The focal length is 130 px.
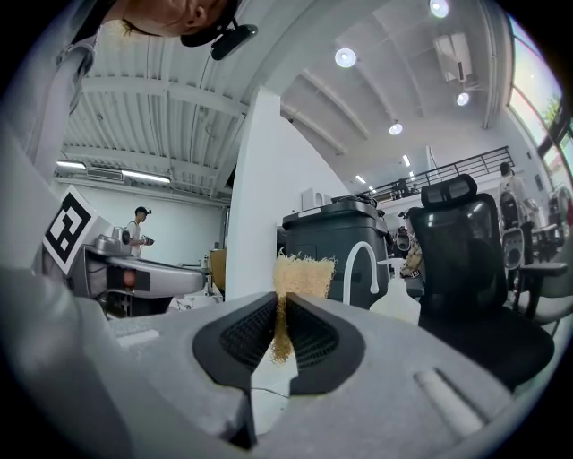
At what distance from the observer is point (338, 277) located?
0.551m

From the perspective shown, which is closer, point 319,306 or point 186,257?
point 319,306

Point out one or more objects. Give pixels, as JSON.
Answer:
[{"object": "black office chair", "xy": [465, 260]}]

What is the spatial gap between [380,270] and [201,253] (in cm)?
382.5

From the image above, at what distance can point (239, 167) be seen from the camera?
807 mm

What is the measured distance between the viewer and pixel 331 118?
154.29 inches

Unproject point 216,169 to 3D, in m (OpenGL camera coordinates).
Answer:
(-1.503, 1.215, -2.640)

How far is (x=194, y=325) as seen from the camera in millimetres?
48

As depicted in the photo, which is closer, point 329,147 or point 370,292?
point 370,292

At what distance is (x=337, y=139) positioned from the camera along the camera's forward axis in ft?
15.728

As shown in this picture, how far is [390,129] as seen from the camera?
352.3cm

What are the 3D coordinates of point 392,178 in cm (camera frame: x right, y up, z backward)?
(438.1, 190.7, -449.8)

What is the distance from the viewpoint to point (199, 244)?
3239mm

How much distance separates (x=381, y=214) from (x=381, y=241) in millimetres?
175

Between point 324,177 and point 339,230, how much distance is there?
8.629 feet

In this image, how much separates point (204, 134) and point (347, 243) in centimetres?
249.8

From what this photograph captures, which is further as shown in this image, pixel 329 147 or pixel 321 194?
pixel 329 147

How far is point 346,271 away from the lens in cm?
29.8
